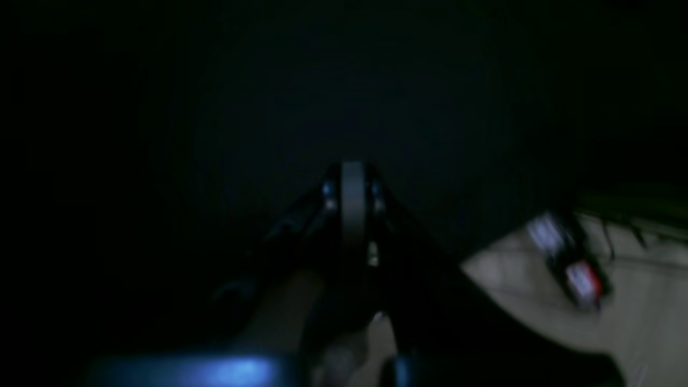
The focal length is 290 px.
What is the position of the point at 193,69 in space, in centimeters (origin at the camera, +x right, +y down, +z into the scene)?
(-10.3, -8.4, 19.1)

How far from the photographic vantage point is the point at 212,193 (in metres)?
0.194

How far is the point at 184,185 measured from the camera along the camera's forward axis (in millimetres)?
198

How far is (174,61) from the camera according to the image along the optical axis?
0.193m

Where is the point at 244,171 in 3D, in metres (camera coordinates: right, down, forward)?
(-0.068, -0.016, 0.188)

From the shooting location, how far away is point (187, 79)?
19.2 centimetres

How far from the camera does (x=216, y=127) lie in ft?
0.623

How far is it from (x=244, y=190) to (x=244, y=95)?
0.060 metres

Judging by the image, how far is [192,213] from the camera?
19.8cm

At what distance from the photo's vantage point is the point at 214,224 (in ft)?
0.638

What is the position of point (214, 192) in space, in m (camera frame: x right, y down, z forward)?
(-0.089, -0.003, 0.193)

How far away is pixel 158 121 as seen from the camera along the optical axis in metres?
0.198

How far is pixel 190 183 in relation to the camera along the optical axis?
7.73 inches

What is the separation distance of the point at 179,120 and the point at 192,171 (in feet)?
0.117

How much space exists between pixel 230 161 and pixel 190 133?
3.5 centimetres
